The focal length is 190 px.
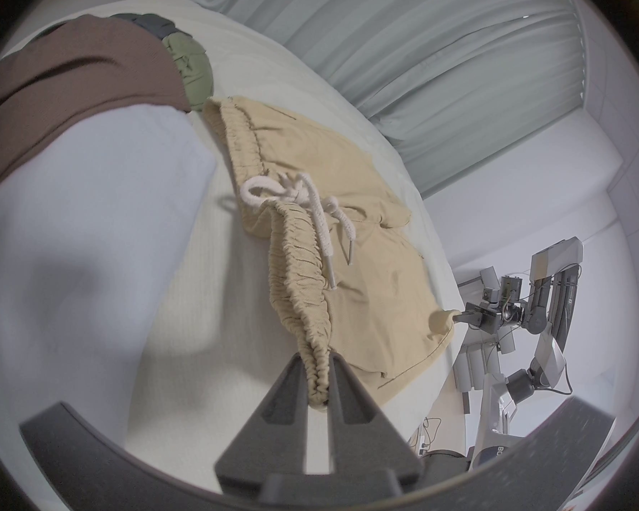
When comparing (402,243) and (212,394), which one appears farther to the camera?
(402,243)

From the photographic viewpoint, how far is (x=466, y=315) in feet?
1.14

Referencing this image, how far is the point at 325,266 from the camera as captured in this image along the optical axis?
11.3cm

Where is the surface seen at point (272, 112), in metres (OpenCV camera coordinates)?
(-0.066, -0.203, 0.219)

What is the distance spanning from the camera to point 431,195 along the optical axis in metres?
1.93

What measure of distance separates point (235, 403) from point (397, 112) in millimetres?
1607

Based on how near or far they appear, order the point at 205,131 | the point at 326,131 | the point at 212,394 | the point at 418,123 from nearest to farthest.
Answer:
1. the point at 212,394
2. the point at 205,131
3. the point at 326,131
4. the point at 418,123

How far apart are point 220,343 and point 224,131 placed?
0.629 feet

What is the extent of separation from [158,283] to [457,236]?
2372mm

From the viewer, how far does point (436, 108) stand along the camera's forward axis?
101.3 cm

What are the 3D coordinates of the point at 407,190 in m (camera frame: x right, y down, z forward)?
(0.400, -0.296, 0.779)

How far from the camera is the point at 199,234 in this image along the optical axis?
115 mm

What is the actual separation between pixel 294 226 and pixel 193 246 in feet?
0.23

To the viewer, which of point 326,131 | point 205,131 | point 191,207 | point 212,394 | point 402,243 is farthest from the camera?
point 402,243

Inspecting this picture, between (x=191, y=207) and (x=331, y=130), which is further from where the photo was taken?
(x=331, y=130)

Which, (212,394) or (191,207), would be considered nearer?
(212,394)

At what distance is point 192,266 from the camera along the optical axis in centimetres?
10.4

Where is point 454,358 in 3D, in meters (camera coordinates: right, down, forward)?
(0.423, 0.320, 0.458)

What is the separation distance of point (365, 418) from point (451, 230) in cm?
232.8

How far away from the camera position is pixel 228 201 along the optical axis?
0.464ft

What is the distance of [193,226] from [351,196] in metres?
0.20

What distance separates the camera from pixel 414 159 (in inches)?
59.62

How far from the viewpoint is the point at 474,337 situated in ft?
6.19
